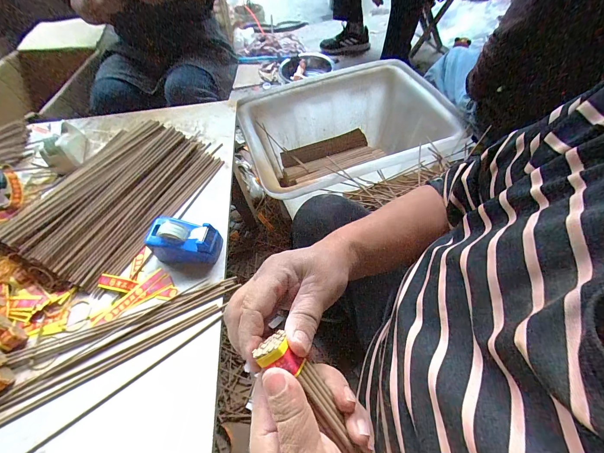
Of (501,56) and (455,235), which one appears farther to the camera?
(501,56)

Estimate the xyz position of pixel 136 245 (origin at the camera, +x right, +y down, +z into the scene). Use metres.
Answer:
(-0.279, 0.032, 0.487)

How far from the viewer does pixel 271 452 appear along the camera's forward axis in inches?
6.41

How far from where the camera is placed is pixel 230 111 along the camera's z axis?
2.244 ft

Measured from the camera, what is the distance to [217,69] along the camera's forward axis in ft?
2.914

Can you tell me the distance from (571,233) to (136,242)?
1.777 ft

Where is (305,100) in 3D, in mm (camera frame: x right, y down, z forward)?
(11, -414, 944)

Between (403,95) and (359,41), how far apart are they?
0.847 m

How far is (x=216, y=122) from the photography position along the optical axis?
66.3cm

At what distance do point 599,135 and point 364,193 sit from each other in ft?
1.633

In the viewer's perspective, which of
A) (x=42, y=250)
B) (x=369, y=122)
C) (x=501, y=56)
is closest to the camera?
(x=42, y=250)

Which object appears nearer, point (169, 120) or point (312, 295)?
point (312, 295)

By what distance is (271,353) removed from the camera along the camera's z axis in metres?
0.174

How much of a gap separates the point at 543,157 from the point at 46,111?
3.662ft

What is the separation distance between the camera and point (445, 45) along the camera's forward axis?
1.592 metres

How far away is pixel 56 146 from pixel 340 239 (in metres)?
0.635

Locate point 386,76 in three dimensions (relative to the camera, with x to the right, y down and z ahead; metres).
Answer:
(0.282, -0.501, 0.962)

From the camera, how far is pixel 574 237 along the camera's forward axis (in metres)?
0.148

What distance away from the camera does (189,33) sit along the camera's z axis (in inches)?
31.16

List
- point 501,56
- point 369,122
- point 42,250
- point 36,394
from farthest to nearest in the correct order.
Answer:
point 369,122 > point 501,56 > point 42,250 > point 36,394

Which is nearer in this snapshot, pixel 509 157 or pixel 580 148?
pixel 580 148

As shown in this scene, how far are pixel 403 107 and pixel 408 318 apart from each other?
0.898 metres

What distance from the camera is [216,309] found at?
1.345 ft
